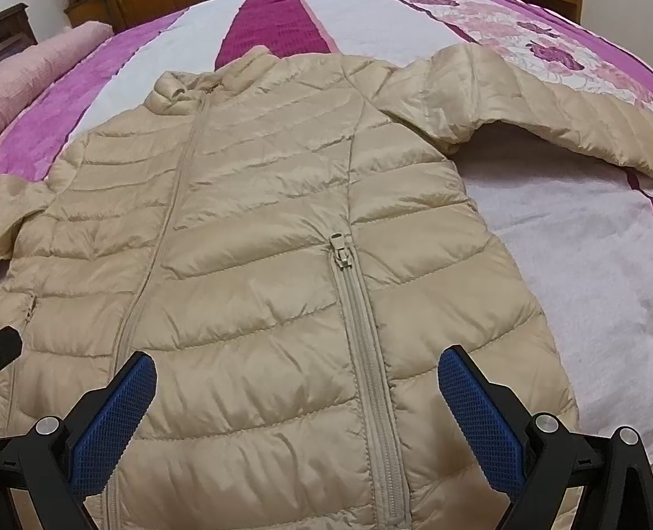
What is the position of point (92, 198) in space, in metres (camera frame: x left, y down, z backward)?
(0.233, -0.066, -0.282)

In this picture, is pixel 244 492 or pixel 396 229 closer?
pixel 244 492

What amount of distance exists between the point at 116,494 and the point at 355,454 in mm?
119

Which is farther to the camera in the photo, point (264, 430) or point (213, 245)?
point (213, 245)

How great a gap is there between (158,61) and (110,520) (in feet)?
2.54

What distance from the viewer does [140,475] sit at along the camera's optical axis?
0.12 metres

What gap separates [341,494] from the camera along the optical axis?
117mm

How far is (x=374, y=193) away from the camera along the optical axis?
216 millimetres

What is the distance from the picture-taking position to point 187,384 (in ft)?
0.49

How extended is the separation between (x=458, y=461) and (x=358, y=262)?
11.2 cm

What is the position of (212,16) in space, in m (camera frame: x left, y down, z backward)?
(0.335, -0.769, -0.813)

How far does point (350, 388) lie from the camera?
0.463ft

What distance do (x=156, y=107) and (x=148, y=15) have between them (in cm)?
204.6

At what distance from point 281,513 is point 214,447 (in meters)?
0.04

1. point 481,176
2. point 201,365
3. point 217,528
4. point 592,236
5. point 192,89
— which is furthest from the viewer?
point 192,89

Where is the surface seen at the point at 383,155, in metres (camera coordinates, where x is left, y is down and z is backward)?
(-0.042, -0.079, -0.239)

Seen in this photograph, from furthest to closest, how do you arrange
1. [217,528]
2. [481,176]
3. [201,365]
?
[481,176], [201,365], [217,528]

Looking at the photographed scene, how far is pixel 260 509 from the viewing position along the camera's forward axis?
4.57 inches

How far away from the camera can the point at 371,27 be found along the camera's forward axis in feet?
1.57

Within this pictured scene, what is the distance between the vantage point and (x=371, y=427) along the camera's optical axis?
0.13m

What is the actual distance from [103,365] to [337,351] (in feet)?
0.43

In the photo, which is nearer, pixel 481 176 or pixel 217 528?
pixel 217 528

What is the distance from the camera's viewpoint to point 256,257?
19.9 centimetres
